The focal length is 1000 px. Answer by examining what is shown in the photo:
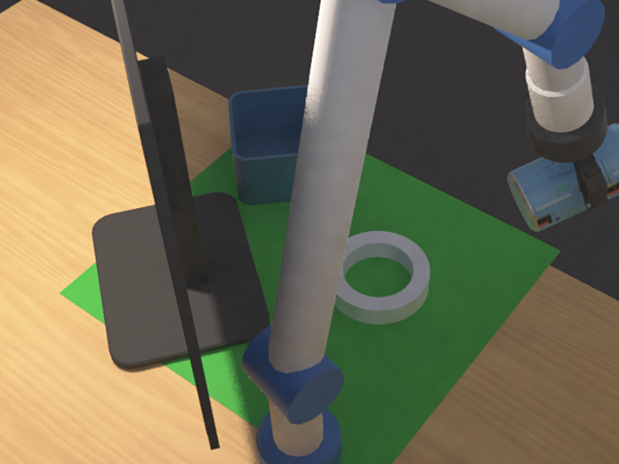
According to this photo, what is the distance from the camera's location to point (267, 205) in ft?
3.856

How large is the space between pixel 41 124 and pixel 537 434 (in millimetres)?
733

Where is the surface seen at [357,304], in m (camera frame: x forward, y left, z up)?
(1.042, -0.050, -0.076)

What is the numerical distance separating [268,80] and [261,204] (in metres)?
1.291

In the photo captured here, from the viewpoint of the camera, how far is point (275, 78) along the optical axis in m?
2.426

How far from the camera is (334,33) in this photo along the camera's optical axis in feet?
2.040

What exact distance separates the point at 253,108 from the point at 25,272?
332 mm

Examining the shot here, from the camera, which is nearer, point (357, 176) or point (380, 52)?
point (380, 52)

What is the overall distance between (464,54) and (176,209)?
1610 mm

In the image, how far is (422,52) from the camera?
2.471m

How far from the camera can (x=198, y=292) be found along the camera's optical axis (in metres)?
1.080

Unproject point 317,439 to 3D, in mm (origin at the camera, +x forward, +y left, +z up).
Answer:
(910, -8, -189)

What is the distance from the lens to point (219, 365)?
102.7cm

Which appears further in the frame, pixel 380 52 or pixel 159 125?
pixel 159 125

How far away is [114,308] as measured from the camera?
1.070 m

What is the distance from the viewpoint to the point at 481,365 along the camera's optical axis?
3.329ft
